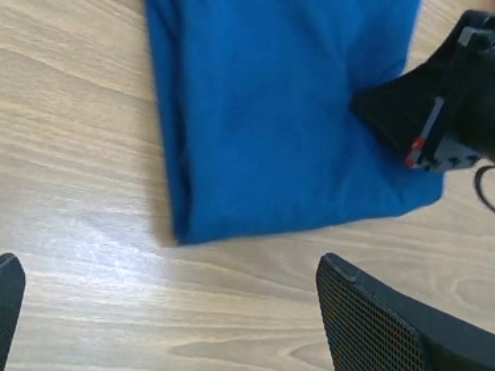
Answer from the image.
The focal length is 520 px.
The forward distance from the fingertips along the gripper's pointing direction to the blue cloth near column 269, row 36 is 9.9in.
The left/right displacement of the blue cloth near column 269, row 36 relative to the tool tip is 2.6in to the right.
